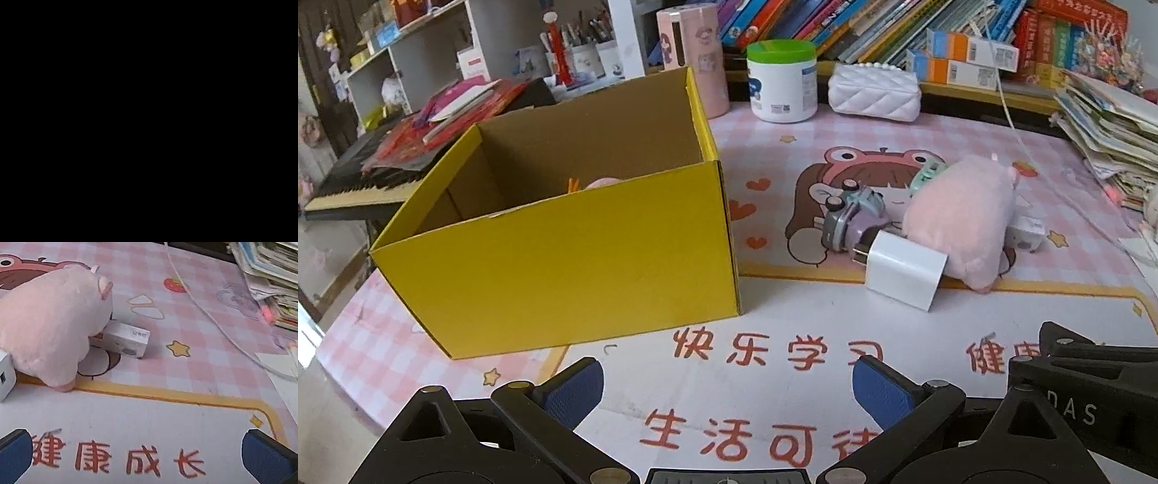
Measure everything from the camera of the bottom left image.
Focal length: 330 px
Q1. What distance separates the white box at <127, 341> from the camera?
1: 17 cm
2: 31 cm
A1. 2

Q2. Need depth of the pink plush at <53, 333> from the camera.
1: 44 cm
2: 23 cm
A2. 2

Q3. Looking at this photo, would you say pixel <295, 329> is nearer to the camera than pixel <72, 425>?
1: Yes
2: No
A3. 2

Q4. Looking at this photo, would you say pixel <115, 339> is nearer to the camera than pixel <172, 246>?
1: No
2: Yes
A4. 2

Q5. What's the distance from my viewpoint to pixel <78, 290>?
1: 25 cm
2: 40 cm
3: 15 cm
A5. 1

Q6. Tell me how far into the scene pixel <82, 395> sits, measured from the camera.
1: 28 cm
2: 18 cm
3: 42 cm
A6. 1

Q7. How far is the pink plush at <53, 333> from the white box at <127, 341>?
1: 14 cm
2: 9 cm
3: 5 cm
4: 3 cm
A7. 2

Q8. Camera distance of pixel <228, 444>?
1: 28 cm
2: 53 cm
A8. 1

